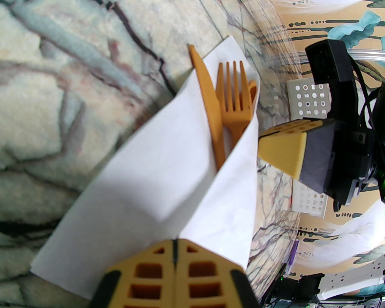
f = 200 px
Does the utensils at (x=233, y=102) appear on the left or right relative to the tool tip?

Easy: right.

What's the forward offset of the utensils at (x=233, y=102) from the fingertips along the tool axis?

2.3 in or so.

